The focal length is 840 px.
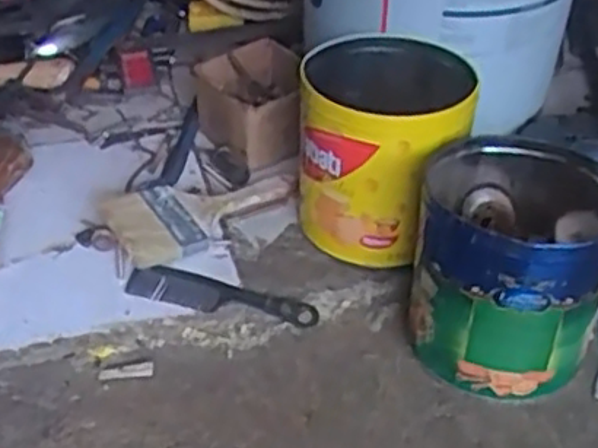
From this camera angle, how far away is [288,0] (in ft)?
3.231

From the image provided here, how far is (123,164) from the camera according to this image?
85.7 cm

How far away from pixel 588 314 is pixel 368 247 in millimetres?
200

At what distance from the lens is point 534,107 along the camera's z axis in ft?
3.031

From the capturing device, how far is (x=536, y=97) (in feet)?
2.955

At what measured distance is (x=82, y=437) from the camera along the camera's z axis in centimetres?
61.9

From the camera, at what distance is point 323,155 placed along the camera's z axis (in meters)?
0.693

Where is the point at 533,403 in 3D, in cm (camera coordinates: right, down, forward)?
(18.0, 13.8, 64.2)

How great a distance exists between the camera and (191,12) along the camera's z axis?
1030 mm

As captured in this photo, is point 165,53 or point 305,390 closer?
point 305,390

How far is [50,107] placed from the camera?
911 millimetres

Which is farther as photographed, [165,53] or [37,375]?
[165,53]

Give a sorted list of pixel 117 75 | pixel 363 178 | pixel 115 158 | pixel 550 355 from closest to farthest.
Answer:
pixel 550 355 → pixel 363 178 → pixel 115 158 → pixel 117 75

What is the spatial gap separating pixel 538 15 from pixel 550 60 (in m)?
0.103

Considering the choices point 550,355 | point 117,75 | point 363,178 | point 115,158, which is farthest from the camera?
point 117,75

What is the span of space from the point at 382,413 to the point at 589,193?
0.239 m

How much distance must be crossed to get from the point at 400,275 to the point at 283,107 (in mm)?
192

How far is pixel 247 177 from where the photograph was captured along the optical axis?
32.37 inches

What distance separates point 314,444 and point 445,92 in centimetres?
32.5

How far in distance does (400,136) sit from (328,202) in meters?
0.095

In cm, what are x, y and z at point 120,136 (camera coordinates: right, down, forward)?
(-18.6, -9.1, 88.8)

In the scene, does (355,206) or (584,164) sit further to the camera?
(355,206)

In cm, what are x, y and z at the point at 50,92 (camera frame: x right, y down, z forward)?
(-26.5, -14.0, 91.2)
